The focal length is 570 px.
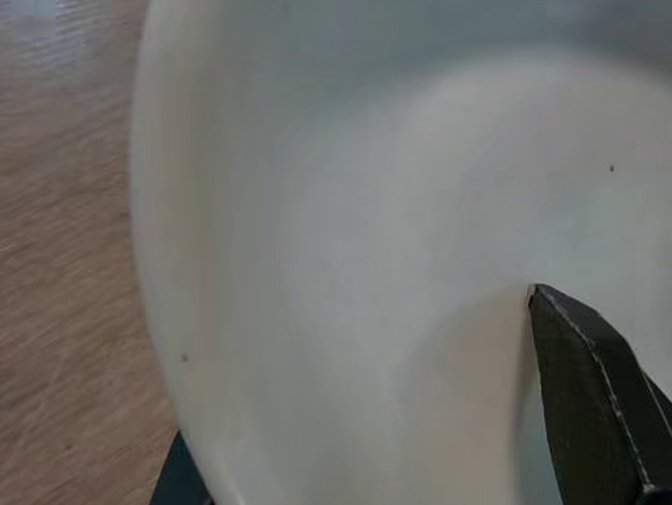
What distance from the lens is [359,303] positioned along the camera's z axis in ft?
0.311

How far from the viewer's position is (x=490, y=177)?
0.109 m

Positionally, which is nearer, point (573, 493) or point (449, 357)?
point (573, 493)

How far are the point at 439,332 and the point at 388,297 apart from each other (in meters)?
0.012

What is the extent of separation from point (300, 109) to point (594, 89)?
63 millimetres

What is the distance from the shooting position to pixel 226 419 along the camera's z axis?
0.065 meters

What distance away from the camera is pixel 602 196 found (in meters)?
0.112

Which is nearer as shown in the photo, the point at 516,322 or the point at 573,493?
the point at 573,493

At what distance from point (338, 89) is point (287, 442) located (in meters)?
0.057

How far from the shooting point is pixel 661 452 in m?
0.066

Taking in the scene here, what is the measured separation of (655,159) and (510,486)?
0.072m

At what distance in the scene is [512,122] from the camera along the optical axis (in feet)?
0.362

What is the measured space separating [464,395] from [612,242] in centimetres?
4.4

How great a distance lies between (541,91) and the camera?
0.112 meters

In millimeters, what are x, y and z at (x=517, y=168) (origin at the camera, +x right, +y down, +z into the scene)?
(36, -17, 110)

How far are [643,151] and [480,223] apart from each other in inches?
1.59

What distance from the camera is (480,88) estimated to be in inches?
4.30

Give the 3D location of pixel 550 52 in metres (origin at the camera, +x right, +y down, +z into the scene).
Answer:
(0.043, -0.040, 0.111)

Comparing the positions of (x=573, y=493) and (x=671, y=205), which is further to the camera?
(x=671, y=205)

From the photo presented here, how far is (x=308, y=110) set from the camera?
0.304 feet

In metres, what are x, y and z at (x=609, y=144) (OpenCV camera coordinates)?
(0.056, -0.022, 0.113)
